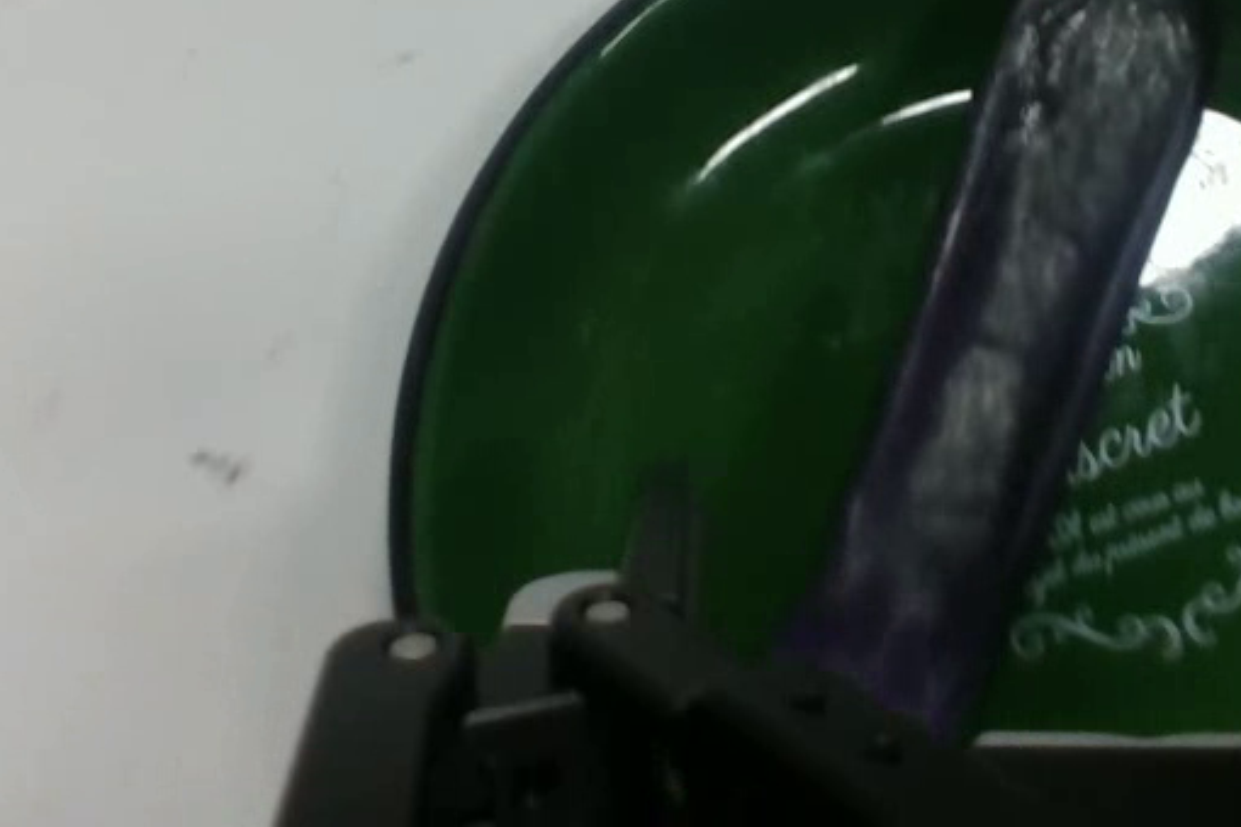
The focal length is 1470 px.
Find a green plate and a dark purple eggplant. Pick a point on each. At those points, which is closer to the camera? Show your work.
Green plate: at (599, 390), depth ≈ 26.3 cm
Dark purple eggplant: at (1032, 290), depth ≈ 23.5 cm
Depths: 23.5 < 26.3
Closer to the camera: dark purple eggplant
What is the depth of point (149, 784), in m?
0.253
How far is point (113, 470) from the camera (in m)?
0.275
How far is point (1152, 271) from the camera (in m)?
0.270
